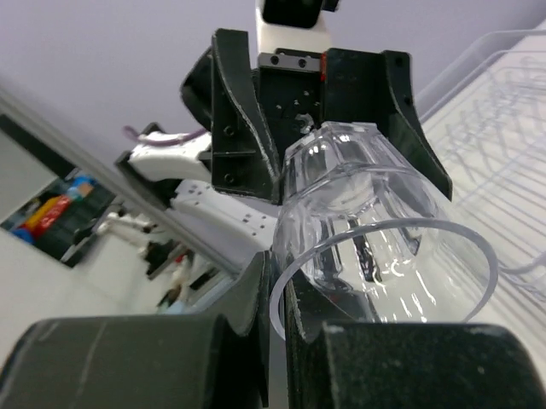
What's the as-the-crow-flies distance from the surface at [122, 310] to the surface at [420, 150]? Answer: ~298.0 cm
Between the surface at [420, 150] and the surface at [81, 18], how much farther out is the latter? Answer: ~42.4 cm
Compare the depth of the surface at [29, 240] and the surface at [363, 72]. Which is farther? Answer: The surface at [29, 240]
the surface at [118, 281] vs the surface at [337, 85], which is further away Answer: The surface at [118, 281]
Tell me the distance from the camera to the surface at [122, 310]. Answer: ~270.5 cm
